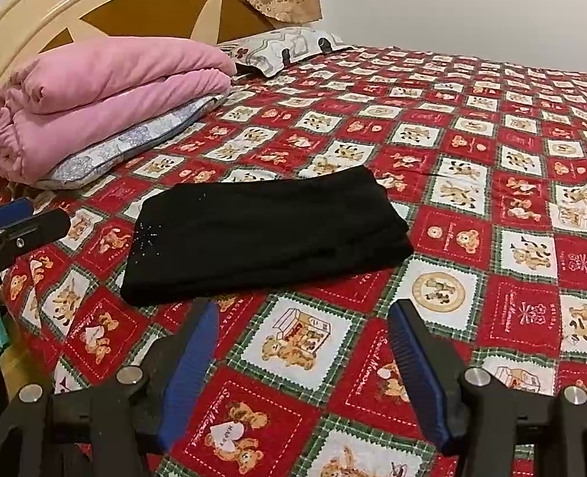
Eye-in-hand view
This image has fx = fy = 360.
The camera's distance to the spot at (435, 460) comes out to 199mm.
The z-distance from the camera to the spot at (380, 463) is 208mm.
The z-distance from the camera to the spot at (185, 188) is 425mm.
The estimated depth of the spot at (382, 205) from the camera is 352mm.
